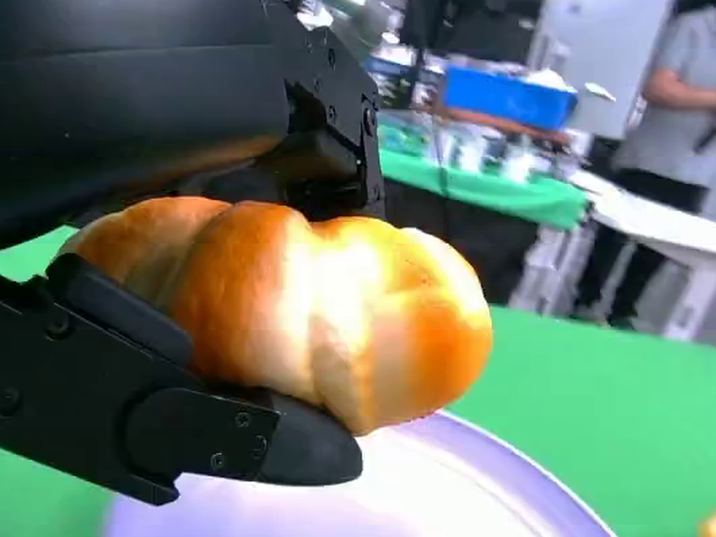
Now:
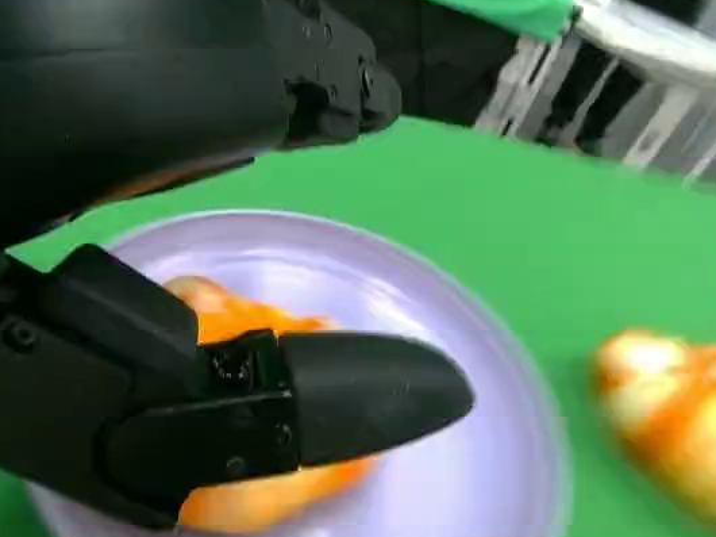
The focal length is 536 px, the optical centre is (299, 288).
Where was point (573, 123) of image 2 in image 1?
[602, 303]
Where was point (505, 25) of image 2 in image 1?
[526, 216]
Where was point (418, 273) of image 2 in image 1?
[486, 444]
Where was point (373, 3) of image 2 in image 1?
[403, 202]
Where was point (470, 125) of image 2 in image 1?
[504, 304]
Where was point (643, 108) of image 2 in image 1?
[669, 287]
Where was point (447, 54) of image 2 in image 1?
[475, 243]
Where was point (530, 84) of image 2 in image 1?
[556, 268]
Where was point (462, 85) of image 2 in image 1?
[492, 270]
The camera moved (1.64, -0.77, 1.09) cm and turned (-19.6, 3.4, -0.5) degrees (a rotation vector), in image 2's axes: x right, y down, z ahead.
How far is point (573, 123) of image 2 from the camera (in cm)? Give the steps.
In image 1: (602, 303)
Lens distortion: small
Corrected for the turn = (602, 303) rotated by (19.6, -3.4, 0.5) degrees = (575, 119)
Parallax in y = 119 - 123 = -4 px, too small to triangulate
Depth ≈ 266.7 cm
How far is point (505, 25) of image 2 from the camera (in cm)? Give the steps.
In image 1: (526, 216)
Lens distortion: small
Corrected for the turn = (526, 216) rotated by (19.6, -3.4, 0.5) degrees = (514, 19)
Parallax in x = 514 - 505 = 9 px, too small to triangulate
Depth ≈ 85.9 cm
